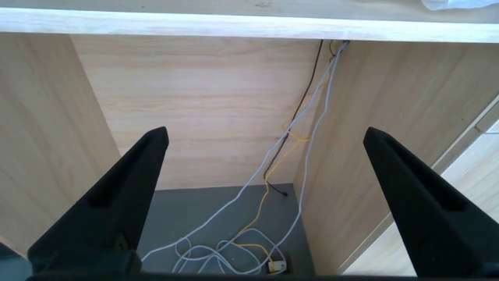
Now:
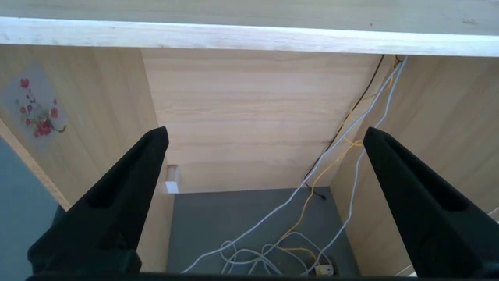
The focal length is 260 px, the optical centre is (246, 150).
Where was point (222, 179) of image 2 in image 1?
[182, 175]
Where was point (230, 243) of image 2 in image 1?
[183, 238]
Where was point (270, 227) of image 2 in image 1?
[228, 223]
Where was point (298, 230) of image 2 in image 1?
[255, 227]
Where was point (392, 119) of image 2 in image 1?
[333, 114]
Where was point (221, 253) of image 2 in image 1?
[175, 249]
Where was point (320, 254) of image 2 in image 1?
[272, 249]
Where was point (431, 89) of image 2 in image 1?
[358, 82]
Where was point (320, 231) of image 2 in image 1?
[278, 227]
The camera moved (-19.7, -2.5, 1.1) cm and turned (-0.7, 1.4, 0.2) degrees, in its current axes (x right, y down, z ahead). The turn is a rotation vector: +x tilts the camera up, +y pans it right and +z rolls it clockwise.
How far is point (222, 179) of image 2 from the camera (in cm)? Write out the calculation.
In image 1: (182, 175)
Lens distortion: small
With the camera's turn undone = (182, 175) rotated by (0.7, -1.4, -0.2) degrees = (175, 172)
Parallax in x = 175 - 222 = -47 px
Pixels from centre = 175 - 246 = -71 px
Depth = (focal length × move right - pixels from centre × move ahead) / parallax = (260 × (-19.7) - (-71) × 1.1) / (-47) = (-5122 - (-78.1)) / (-47) = -5043.9 / (-47) = 107.3 cm
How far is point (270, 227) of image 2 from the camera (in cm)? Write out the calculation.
In image 1: (228, 223)
Lens distortion: small
With the camera's turn undone = (228, 223) rotated by (0.7, -1.4, -0.2) degrees = (222, 220)
Parallax in x = 222 - 270 = -48 px
Pixels from centre = 222 - 246 = -24 px
Depth = (focal length × move right - pixels from centre × move ahead) / parallax = (260 × (-19.7) - (-24) × 1.1) / (-48) = (-5122 - (-26.4)) / (-48) = -5095.6 / (-48) = 106.2 cm
